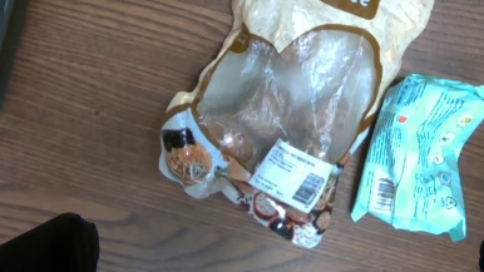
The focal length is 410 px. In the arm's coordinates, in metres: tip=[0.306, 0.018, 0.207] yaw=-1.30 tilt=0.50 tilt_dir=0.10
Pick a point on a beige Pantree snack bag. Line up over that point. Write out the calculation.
Beige Pantree snack bag: at (263, 130)
Where the gripper would land: (258, 153)
Error right in the picture ≈ 0.003 m
Error up in the picture ≈ 0.016 m
Picture right, in the arm's axes = (cos(yaw), sin(yaw)) = (cos(-1.30), sin(-1.30)) = (0.267, -0.964)
Picture up, in the arm's axes = (-sin(yaw), cos(yaw)) = (0.964, 0.267)
Move = error right * picture right + error up * picture up = 0.003 * (0.267, -0.964) + 0.016 * (0.964, 0.267) = (0.016, 0.001) m
Goal = tip + move = (0.306, 0.018) + (0.016, 0.001) = (0.322, 0.019) m
Length of the move = sqrt(0.016^2 + 0.001^2) = 0.016 m
Lined up before moving (within 0.02 m)? 0.016 < 0.02, so yes
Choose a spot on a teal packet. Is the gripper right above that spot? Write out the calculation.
Teal packet: at (433, 112)
Where the gripper would land: (258, 153)
Error right in the picture ≈ 0.122 m
Error up in the picture ≈ 0.031 m
Picture right, in the arm's axes = (cos(yaw), sin(yaw)) = (cos(-1.30), sin(-1.30)) = (0.267, -0.964)
Picture up, in the arm's axes = (-sin(yaw), cos(yaw)) = (0.964, 0.267)
Move = error right * picture right + error up * picture up = 0.122 * (0.267, -0.964) + 0.031 * (0.964, 0.267) = (0.062, -0.109) m
Goal = tip + move = (0.306, 0.018) + (0.062, -0.109) = (0.368, -0.091) m
Length of the move = sqrt(0.062^2 + (-0.109)^2) = 0.125 m
Lined up (within 0.02 m)? 0.125 >= 0.02, so no
